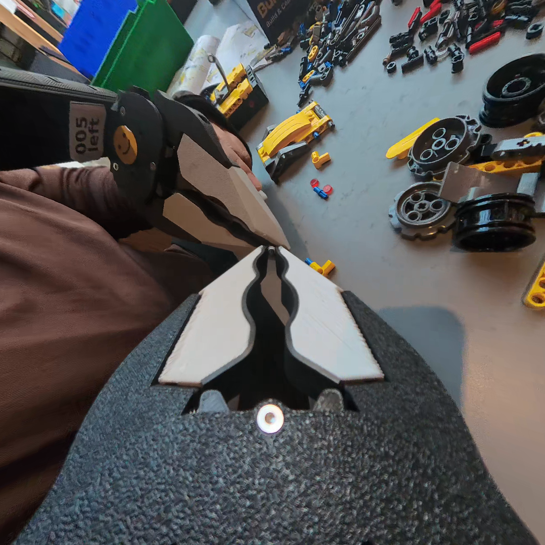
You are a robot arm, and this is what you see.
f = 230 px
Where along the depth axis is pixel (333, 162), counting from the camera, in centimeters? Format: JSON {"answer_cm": 21.4}
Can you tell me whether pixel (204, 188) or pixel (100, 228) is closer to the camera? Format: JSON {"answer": "pixel (204, 188)"}
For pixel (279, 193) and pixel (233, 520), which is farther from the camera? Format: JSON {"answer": "pixel (279, 193)"}
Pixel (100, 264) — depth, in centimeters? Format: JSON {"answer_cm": 28.0}
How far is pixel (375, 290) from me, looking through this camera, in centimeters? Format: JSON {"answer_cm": 16.1}
